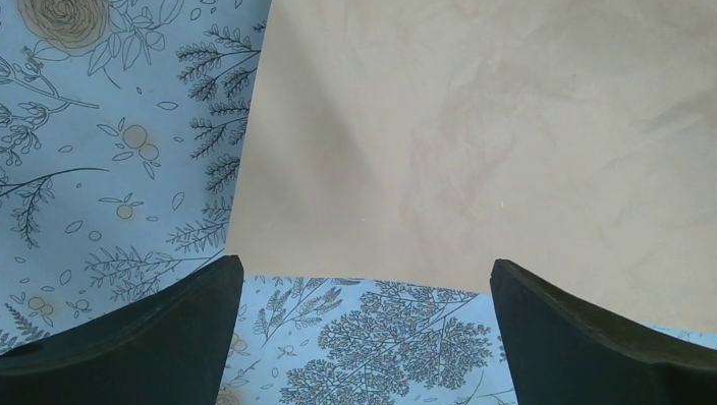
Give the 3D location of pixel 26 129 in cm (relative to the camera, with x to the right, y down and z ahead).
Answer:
(-16.7, -3.7, 22.5)

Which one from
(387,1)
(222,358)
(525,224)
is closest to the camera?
(222,358)

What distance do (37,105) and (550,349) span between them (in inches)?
9.94

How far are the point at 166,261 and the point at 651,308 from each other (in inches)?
12.49

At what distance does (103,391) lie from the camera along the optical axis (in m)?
0.07

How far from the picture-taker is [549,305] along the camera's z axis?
10.0 cm

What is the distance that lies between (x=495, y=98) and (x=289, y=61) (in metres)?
0.11

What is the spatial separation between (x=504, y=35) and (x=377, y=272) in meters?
0.15

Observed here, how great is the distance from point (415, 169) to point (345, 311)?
9.9cm

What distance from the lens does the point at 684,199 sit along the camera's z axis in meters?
0.27

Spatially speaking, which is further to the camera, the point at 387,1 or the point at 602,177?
the point at 602,177

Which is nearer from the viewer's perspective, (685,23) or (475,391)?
(685,23)

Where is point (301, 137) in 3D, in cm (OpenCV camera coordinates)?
(-3.0, -3.5, 23.7)

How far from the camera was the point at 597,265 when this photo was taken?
0.28 m

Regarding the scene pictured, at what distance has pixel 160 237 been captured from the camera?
0.25 metres

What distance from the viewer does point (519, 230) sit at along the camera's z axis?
26.5 centimetres

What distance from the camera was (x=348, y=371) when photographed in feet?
0.94

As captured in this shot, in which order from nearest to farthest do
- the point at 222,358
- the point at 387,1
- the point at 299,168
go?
1. the point at 222,358
2. the point at 387,1
3. the point at 299,168

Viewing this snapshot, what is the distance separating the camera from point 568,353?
9.0 centimetres

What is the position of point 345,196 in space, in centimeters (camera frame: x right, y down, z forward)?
(-0.7, -0.3, 25.0)

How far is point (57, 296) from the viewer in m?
0.25

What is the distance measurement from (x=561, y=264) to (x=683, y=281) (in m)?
0.09

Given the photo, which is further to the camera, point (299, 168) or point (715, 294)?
point (715, 294)
